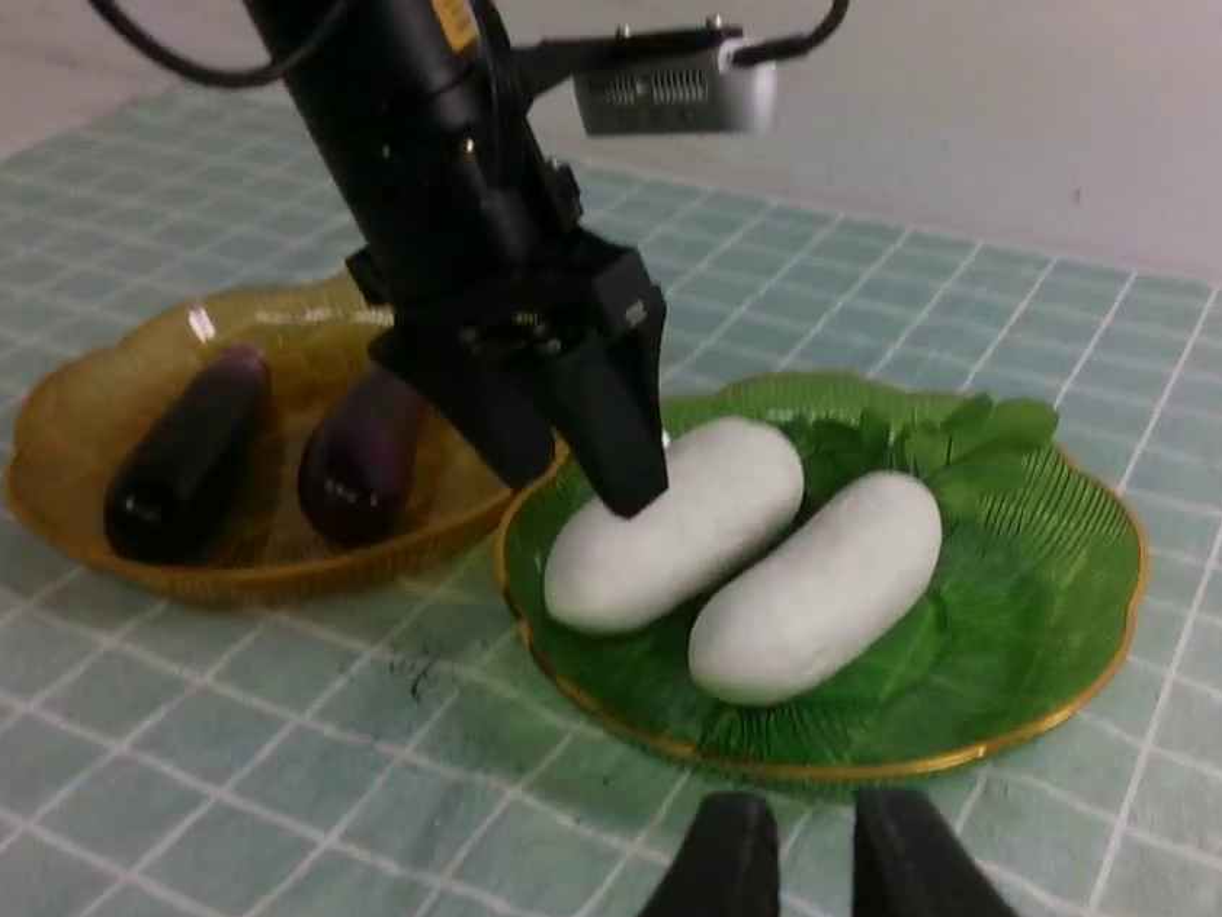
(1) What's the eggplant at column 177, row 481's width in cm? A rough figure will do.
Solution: 4
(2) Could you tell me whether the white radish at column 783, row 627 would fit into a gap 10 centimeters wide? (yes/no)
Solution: Yes.
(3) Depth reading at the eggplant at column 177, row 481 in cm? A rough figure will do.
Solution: 55
